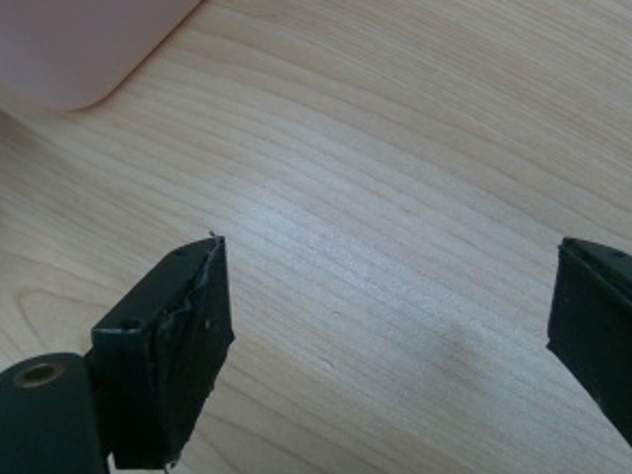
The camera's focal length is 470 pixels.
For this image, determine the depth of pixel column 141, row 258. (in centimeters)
Approximately 15.9 centimeters

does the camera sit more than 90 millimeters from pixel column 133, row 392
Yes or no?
No

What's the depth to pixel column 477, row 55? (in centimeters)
Approximately 17.4 centimeters

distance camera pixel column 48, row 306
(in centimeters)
Approximately 15.6 centimeters

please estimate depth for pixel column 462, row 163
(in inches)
Approximately 6.3 inches

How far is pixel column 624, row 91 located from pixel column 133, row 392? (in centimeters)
Approximately 18.5 centimeters

